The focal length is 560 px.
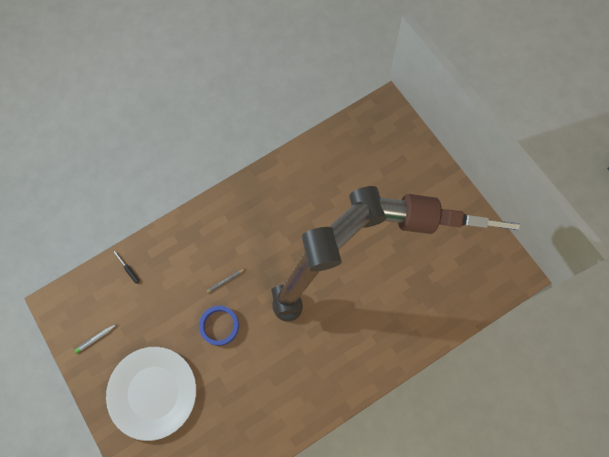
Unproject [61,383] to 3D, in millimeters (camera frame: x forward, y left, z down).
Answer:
(2206, 960, 613)

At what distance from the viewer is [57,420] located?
2163 millimetres

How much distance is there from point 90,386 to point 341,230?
0.800m

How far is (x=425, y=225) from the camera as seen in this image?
1.054 metres

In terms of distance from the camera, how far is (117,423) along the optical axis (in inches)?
51.94

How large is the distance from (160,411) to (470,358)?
4.315 feet

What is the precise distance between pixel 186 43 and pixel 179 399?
1.863m

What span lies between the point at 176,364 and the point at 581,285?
5.549 feet

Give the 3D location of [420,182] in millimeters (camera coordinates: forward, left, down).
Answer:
(1508, -308, -121)

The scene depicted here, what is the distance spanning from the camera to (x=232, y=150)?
8.195 ft

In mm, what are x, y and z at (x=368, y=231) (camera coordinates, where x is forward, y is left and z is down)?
(1471, -166, 7)

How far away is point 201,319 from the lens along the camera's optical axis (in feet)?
4.548

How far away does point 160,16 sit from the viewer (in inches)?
107.17

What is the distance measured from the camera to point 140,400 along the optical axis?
1.349 m

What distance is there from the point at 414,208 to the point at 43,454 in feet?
6.072

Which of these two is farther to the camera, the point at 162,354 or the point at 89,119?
the point at 89,119

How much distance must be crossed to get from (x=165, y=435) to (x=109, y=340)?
0.278 m

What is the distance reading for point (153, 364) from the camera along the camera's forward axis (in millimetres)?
1373

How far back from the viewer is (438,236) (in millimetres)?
1461
